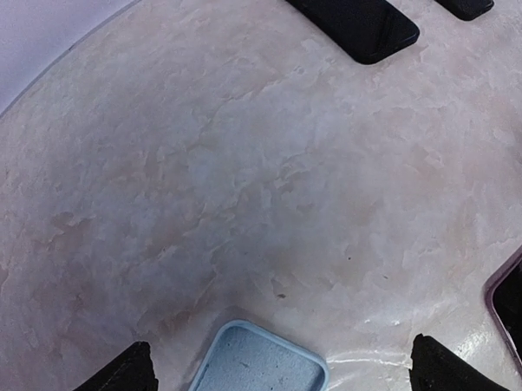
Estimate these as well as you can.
Alignment to the phone at (368, 29), two components please: lateral and vertical. Use cm.
Right 7.9 cm; up 12.7 cm
Along the approach vector, what's the offset from the TCP to the phone at (368, 29)? Use cm.
21.2 cm
